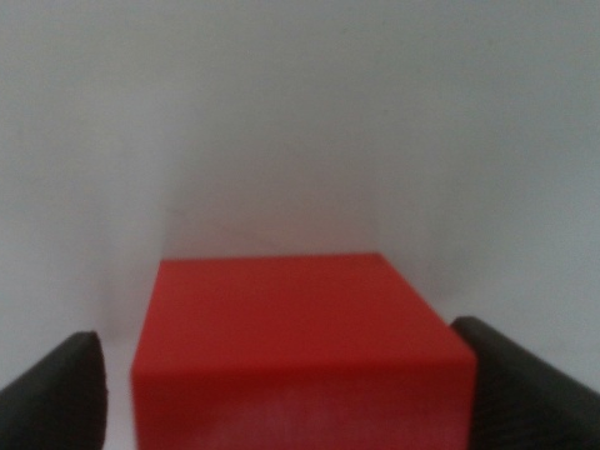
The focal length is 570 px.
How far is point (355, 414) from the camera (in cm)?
9.7
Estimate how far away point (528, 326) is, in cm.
15.6
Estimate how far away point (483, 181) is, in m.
0.15
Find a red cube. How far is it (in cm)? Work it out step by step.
Location: (301, 356)
Endpoints: (136, 351), (470, 351)
Size in the image = 470 - 136 = 334 px
Real size ≈ 6.0 cm
Depth = focal length * real size / size in the image = 570 * 6.0 / 334 = 10.2 cm
